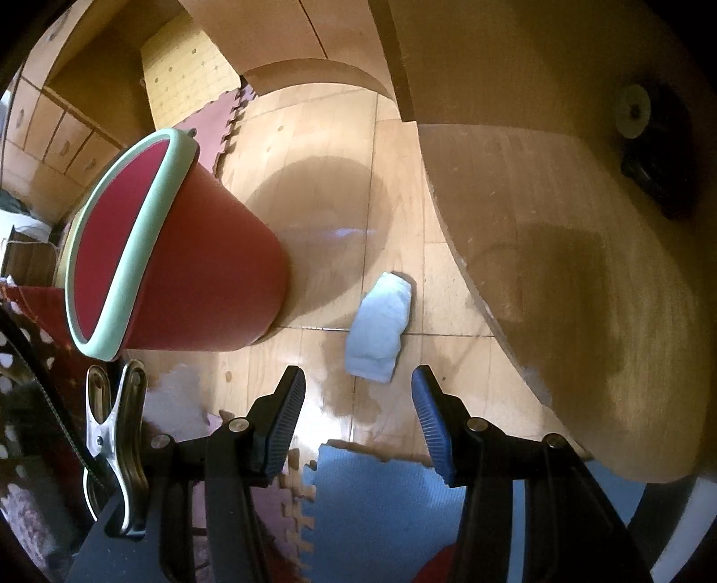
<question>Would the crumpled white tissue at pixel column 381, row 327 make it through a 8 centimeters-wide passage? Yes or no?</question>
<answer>Yes</answer>
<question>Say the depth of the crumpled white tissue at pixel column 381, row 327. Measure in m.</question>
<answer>Roughly 0.313 meters</answer>
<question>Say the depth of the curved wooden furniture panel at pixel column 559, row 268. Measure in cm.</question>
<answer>Roughly 17.9 centimeters</answer>
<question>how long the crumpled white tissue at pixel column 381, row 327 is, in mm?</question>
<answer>Roughly 129 millimeters</answer>
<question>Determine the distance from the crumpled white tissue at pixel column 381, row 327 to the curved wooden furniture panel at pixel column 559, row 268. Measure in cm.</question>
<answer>Roughly 20.0 centimeters</answer>
